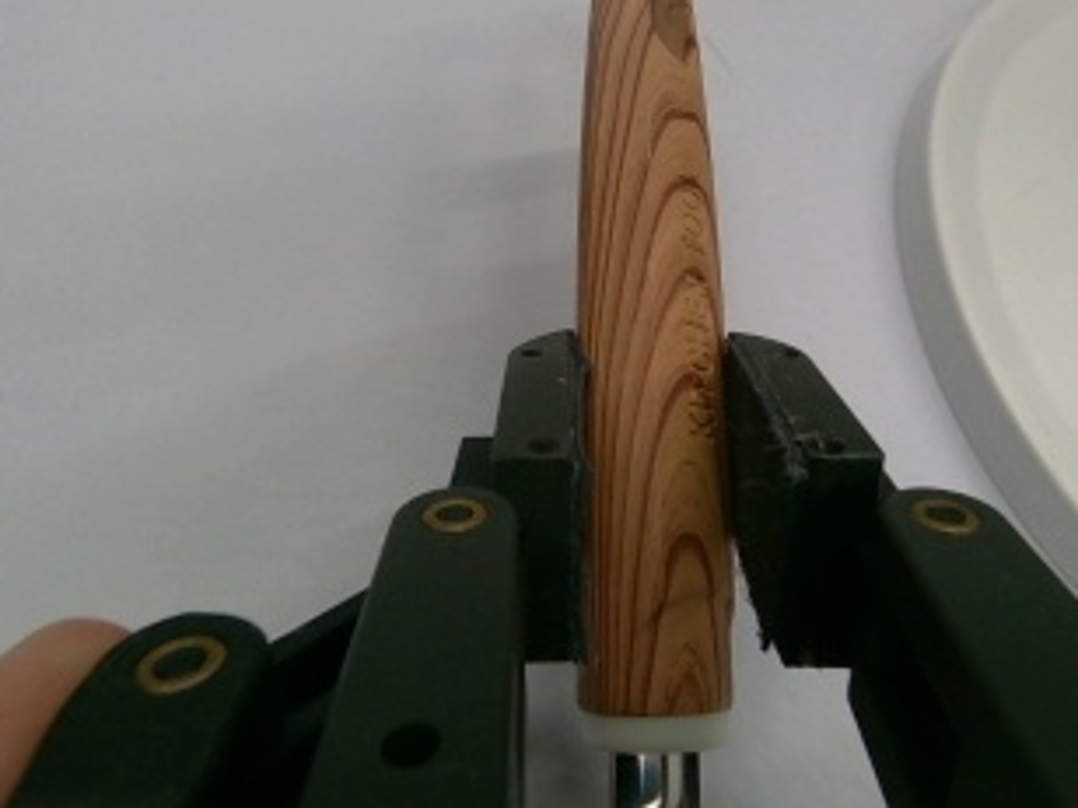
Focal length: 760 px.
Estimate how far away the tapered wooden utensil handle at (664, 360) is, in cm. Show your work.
Real size ≈ 1.7 cm
Endpoints: (586, 360), (719, 360)
Size in the image = 719 - 586 = 133 px
Depth = focal length · real size / size in the image = 760 · 1.7 / 133 = 9.7 cm
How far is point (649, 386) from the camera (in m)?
0.096
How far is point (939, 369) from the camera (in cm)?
15.0
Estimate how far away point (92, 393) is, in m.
0.124
